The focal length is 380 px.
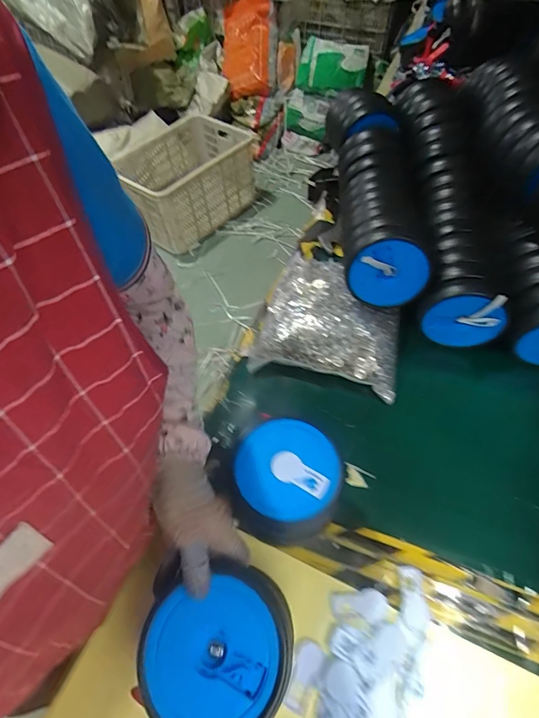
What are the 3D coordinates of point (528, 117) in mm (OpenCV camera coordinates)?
(394, -369, 585)

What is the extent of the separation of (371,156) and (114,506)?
2.379 ft

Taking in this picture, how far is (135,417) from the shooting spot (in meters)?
0.28

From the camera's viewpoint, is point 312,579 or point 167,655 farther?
point 312,579

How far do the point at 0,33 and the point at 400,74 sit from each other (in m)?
1.46

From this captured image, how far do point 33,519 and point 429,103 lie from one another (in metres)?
0.96

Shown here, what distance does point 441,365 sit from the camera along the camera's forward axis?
638mm

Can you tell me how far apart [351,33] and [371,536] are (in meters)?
2.48

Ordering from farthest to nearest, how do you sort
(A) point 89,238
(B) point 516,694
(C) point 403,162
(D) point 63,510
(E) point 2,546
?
1. (C) point 403,162
2. (B) point 516,694
3. (D) point 63,510
4. (E) point 2,546
5. (A) point 89,238

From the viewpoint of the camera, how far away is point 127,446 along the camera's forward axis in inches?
10.89

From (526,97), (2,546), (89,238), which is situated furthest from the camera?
(526,97)

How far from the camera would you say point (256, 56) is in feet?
7.12

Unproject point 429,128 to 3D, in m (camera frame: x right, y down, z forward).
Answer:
(0.308, -0.444, 0.739)

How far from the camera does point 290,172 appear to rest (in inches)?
84.21

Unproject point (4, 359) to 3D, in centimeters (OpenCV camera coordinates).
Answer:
(-13.0, 0.0, 18.9)

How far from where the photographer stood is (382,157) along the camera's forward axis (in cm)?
74.8

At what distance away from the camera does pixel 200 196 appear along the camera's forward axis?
1.75m

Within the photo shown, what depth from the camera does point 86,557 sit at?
282 mm

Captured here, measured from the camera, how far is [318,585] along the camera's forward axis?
472 millimetres

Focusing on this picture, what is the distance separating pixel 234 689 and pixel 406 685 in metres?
0.21

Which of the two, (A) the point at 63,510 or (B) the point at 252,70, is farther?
(B) the point at 252,70

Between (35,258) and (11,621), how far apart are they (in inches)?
8.85

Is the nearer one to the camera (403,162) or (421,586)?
(421,586)
